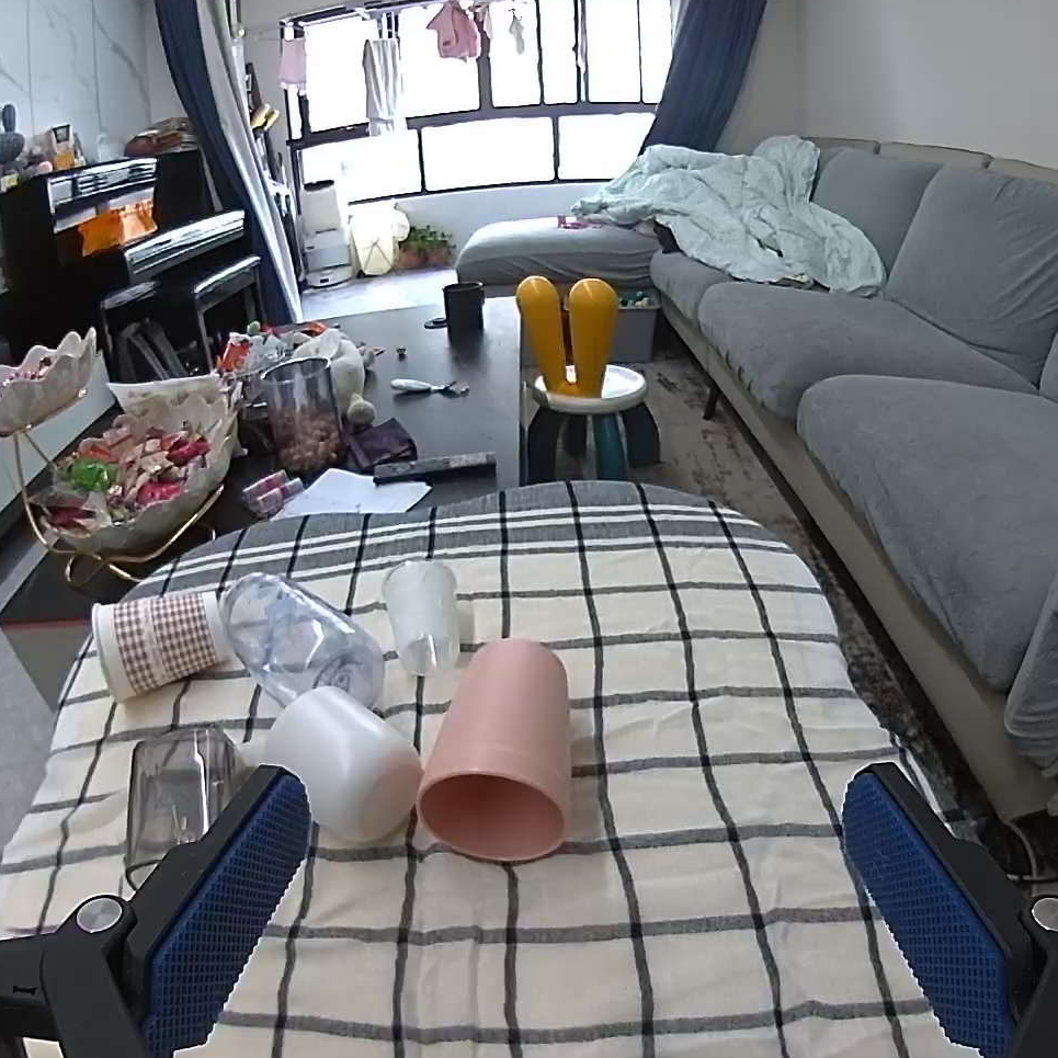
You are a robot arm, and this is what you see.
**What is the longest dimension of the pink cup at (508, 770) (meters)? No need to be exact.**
0.12

